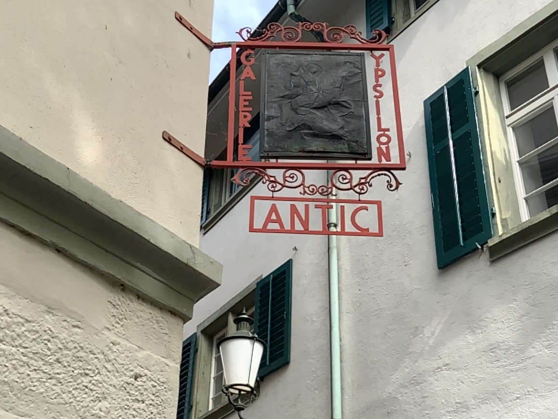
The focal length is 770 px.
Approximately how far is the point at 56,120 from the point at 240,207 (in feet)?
2.23

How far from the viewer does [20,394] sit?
1.78m

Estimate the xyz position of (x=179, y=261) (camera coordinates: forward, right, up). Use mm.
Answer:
(2316, -298, -155)

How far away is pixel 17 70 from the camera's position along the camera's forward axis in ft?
7.01

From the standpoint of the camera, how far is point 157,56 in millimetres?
2706

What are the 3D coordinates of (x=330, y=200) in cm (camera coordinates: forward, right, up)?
(260, 17, 3)

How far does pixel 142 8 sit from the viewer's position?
8.97 ft

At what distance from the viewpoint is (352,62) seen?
2.96m

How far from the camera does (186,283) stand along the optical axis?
7.69 feet

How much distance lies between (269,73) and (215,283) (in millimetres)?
914

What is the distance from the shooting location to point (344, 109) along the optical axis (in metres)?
2.80

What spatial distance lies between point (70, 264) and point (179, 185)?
590 millimetres

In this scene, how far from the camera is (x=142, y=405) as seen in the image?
6.86 feet

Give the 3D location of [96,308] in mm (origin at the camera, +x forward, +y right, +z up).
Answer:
(2065, -486, -263)

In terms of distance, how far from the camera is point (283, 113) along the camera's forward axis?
2.79m
